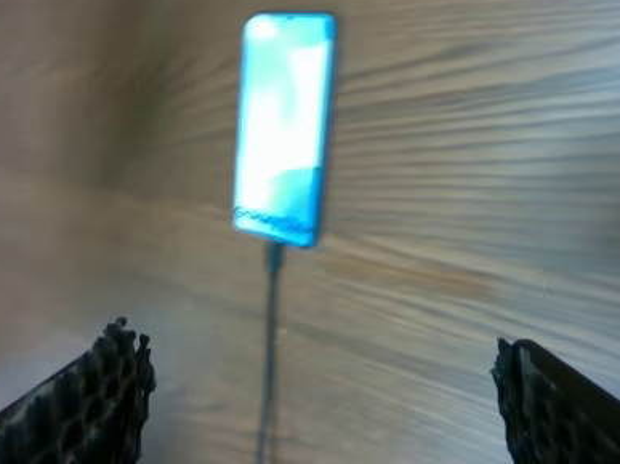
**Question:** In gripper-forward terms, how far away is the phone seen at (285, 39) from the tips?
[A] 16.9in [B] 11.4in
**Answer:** B

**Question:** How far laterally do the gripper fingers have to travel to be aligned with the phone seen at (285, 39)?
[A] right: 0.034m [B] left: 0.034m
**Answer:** B

